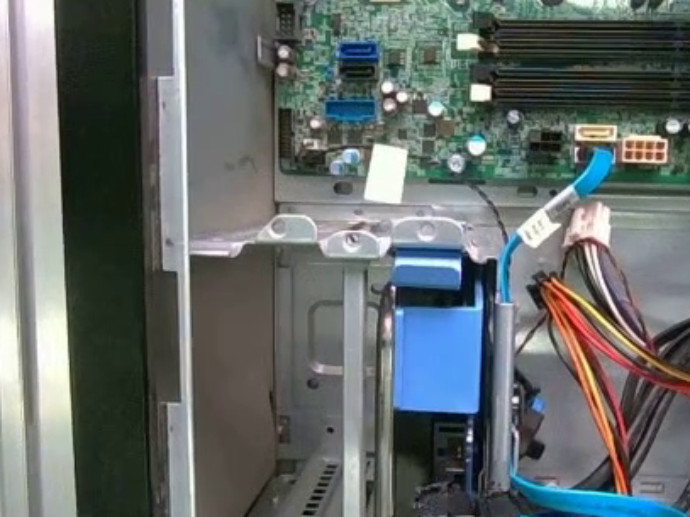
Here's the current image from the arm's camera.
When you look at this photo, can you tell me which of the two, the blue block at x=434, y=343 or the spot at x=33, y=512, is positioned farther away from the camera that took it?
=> The spot at x=33, y=512 is deeper.
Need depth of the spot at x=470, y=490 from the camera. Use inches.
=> About 6.7 in from the camera.
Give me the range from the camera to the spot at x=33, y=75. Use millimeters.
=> Estimated at 347 mm.
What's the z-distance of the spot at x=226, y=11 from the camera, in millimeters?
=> Depth: 253 mm.
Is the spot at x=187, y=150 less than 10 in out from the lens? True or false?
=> True.
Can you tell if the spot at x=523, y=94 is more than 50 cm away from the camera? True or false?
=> False.
